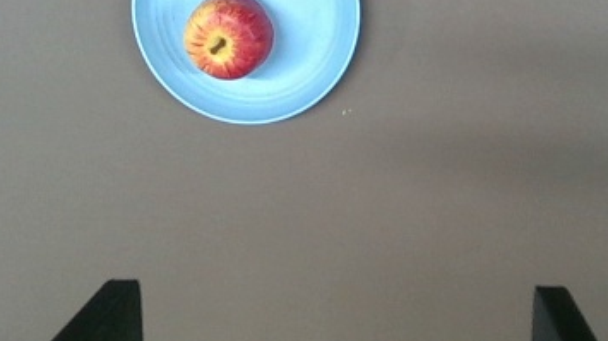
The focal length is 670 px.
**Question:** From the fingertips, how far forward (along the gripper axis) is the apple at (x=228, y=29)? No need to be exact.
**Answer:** 381 millimetres along the approach axis.

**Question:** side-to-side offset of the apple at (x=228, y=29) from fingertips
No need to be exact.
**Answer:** Close to 113 millimetres to the left.

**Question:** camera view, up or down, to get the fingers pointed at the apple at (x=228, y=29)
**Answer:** Nudge it up.

